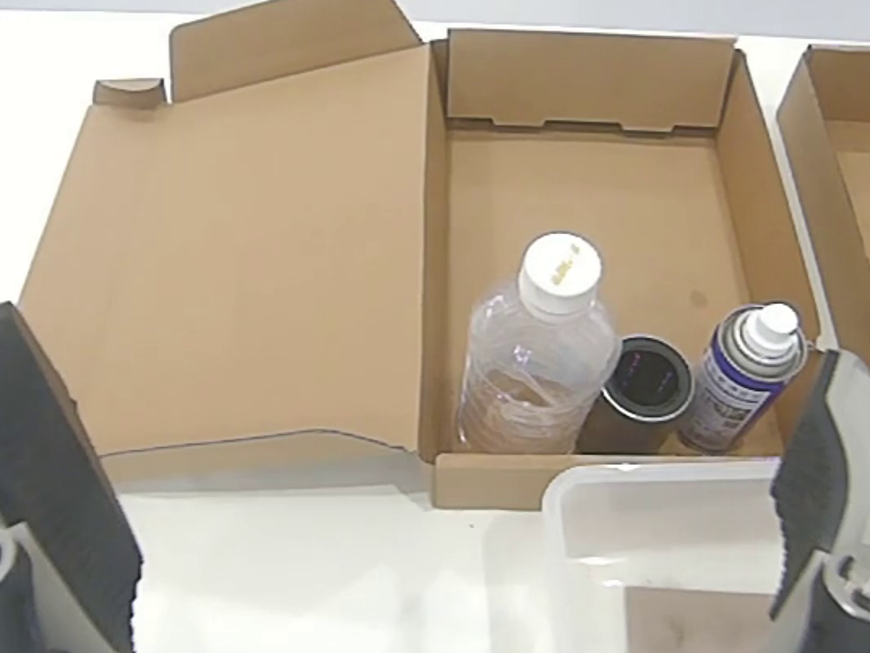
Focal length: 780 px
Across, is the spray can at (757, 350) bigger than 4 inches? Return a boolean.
false
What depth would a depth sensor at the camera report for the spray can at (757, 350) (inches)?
approx. 14.6 inches
